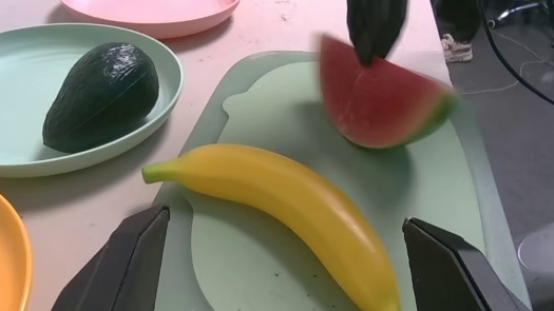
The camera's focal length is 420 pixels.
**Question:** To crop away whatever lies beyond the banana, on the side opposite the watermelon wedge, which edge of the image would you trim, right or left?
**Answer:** left

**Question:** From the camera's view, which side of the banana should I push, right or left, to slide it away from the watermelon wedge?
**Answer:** right

